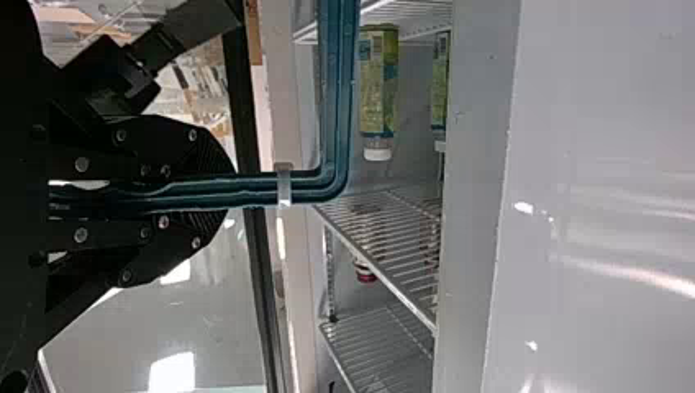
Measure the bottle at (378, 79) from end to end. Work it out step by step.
Physical size ≈ 17.8 cm
Edge pixels: (378, 25), (378, 159)
Size in pixels = 159 - 25 = 134 px
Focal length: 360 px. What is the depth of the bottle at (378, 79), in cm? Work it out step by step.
Distance from the camera = focal length × physical size / size in pixels = 360 × 17.8 / 134 = 47.8 cm
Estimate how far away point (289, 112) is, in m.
0.617
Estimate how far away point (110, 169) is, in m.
0.105
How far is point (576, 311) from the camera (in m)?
0.208
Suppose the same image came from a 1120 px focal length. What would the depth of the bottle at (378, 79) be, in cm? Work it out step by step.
Distance from the camera = focal length × physical size / size in pixels = 1120 × 17.8 / 134 = 148.8 cm
